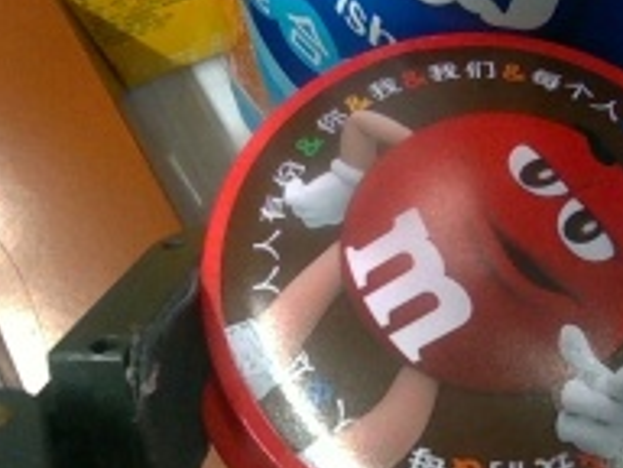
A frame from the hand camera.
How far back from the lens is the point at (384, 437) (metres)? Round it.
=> 0.07
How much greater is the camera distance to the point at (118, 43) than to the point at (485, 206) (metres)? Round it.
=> 0.14
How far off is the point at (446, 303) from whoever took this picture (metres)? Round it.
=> 0.08
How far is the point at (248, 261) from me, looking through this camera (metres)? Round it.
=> 0.08
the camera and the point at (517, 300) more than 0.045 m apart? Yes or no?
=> yes
